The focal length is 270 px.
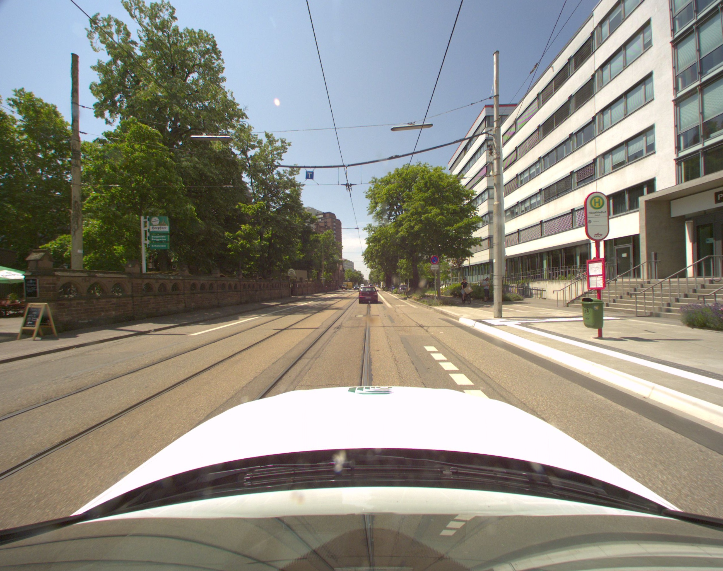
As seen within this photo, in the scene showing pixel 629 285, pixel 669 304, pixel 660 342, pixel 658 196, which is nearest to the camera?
pixel 660 342

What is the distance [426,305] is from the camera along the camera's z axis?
750 inches

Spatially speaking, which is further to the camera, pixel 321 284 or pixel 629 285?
pixel 321 284

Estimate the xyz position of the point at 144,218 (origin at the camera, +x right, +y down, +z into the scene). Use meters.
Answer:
(-11.77, -3.41, 14.33)

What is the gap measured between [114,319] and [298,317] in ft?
25.4

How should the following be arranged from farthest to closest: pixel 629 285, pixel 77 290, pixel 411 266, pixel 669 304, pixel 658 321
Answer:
pixel 411 266
pixel 629 285
pixel 77 290
pixel 669 304
pixel 658 321

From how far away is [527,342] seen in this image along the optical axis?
264 inches

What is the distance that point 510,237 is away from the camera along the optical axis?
32385mm

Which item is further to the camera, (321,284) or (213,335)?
(321,284)

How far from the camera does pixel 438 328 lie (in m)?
9.50

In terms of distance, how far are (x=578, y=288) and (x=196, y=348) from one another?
19.7 meters

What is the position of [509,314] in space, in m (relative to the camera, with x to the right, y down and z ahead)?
(6.34, 1.32, 12.03)

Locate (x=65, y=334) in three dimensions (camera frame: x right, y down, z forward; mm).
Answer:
(-10529, 1731, 9460)

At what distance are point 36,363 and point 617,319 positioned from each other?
53.2 ft

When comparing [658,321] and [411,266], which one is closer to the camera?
[658,321]

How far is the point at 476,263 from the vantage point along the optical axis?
38.3m

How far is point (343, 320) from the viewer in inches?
464

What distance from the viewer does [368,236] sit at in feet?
100

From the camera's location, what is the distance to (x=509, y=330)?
7932 millimetres

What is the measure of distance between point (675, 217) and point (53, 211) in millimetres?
47710

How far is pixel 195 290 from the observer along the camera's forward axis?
17.6 metres

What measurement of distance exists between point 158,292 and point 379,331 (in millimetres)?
12831

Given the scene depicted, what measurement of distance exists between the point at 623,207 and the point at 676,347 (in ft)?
59.0
